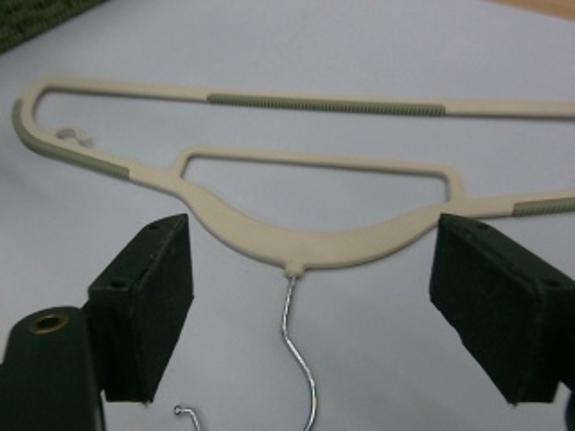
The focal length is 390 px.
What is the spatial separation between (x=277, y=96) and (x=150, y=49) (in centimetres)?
12.1

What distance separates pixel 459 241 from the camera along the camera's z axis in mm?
93

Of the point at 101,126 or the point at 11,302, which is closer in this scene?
the point at 11,302

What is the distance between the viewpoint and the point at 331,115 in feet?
0.793

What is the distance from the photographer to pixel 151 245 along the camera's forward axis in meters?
0.083

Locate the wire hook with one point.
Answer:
[299,358]

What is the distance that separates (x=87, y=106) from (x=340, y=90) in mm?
171

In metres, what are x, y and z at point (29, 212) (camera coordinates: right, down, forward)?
(-0.140, -0.001, 0.207)

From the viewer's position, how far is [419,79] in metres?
0.259

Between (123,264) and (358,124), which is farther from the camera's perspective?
(358,124)

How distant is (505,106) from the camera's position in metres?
0.235

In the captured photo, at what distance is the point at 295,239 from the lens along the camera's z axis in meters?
0.186

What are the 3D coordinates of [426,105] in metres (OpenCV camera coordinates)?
(0.085, -0.067, 0.239)

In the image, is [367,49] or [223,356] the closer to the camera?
[223,356]

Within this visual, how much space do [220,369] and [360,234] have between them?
0.284ft

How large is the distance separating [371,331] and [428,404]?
33 mm

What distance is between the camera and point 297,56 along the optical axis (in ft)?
0.929

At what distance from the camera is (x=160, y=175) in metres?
0.214
